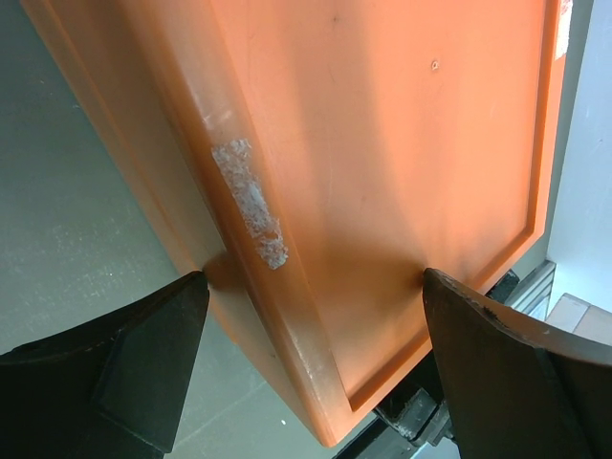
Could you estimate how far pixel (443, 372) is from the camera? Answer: 4.8 in
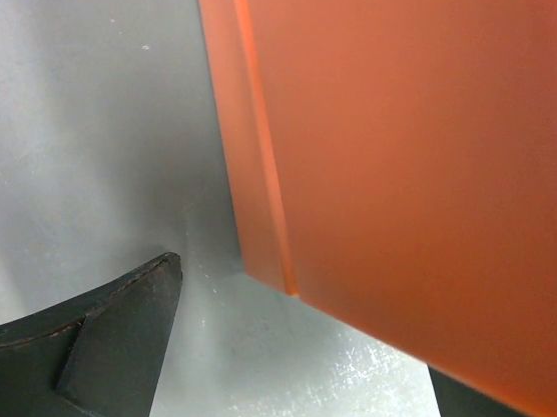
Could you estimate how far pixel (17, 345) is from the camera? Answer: 2.6 in
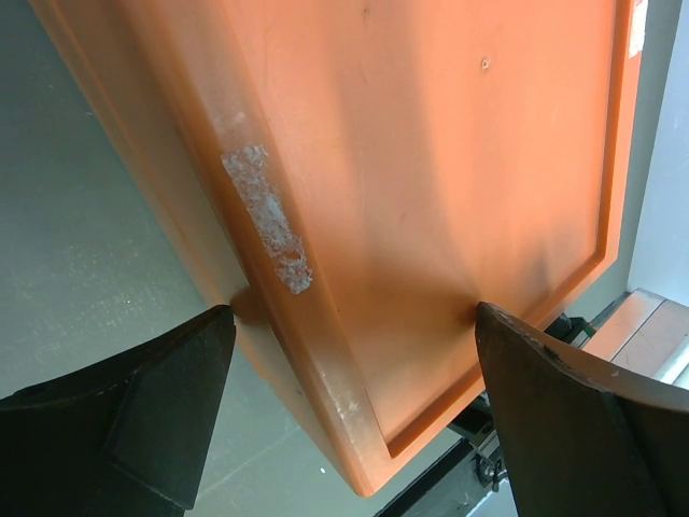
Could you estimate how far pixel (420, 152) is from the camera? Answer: 4.1 in
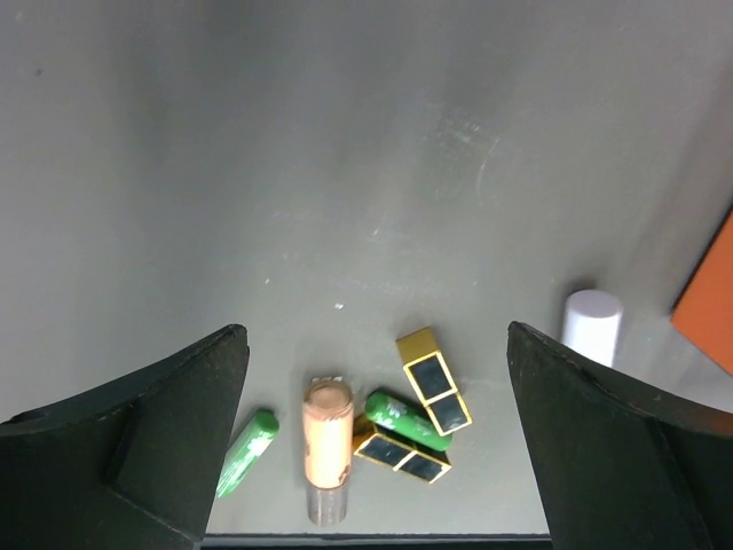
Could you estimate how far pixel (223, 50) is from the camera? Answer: 7.1 in
